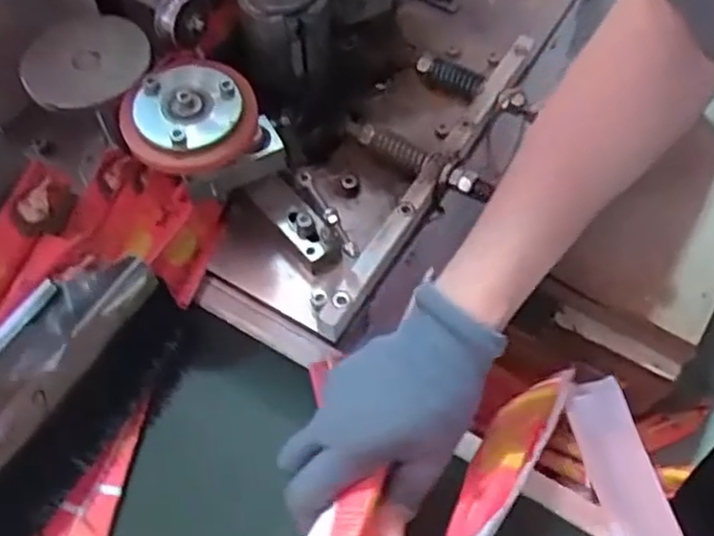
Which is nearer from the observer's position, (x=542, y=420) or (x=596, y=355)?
(x=542, y=420)

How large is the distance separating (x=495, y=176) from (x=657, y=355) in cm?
44.3

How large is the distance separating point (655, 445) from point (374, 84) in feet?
2.629

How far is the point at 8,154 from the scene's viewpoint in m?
0.488

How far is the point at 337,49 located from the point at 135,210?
0.699ft

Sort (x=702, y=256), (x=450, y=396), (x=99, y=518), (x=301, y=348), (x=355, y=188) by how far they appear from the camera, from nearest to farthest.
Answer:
(x=450, y=396), (x=99, y=518), (x=301, y=348), (x=355, y=188), (x=702, y=256)

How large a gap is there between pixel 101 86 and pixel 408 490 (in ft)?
1.047

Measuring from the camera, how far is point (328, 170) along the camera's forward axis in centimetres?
56.9

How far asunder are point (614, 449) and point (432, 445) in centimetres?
19.2

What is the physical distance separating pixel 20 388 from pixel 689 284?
0.845 meters

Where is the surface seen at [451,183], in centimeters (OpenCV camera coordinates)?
(7.2, -6.5, 54.0)

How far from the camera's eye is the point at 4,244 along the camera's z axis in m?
0.468

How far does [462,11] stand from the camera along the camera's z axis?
0.665m

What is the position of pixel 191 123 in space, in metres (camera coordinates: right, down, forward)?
(-0.102, -0.089, 0.439)

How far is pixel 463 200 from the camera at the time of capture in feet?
1.821

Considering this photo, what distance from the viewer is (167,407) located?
1.583 feet

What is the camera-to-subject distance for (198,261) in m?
0.534

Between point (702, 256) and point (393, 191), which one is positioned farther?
point (702, 256)

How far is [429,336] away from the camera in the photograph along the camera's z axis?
37.2cm

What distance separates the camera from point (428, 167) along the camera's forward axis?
540 millimetres

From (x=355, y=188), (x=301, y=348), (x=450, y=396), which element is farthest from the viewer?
(x=355, y=188)

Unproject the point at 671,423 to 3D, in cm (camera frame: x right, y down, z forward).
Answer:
(49.5, 24.5, 111.5)

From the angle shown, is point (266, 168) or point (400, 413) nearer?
point (400, 413)
